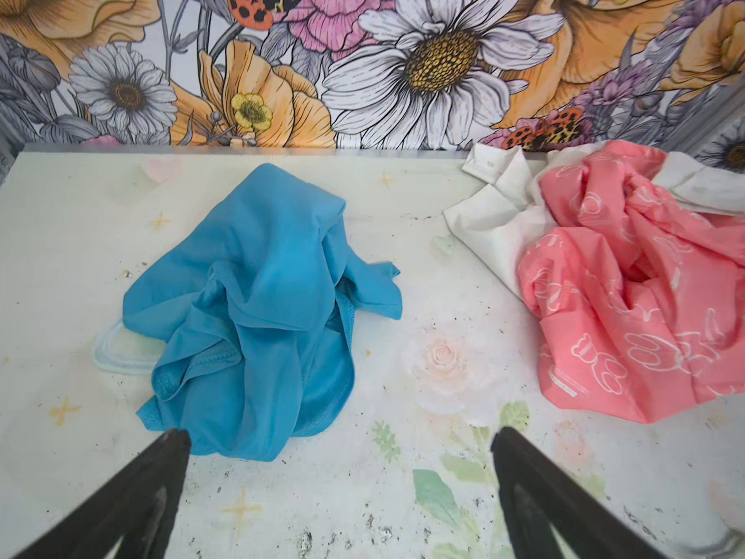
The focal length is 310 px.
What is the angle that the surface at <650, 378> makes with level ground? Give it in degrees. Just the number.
86
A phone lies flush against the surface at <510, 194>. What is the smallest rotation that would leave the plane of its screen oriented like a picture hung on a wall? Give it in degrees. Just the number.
80
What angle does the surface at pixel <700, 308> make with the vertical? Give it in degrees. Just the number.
79
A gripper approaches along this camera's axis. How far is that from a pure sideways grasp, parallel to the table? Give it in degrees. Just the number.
57
